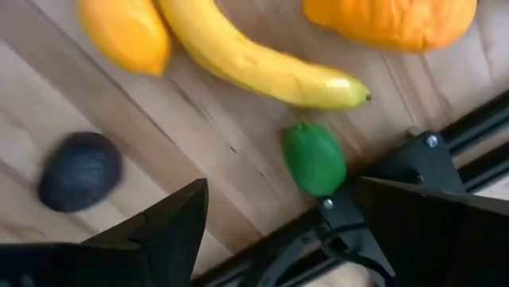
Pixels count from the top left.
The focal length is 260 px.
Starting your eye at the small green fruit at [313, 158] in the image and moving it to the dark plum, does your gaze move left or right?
left
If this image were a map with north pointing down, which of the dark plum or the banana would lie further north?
the dark plum
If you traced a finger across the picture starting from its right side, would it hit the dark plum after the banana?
yes
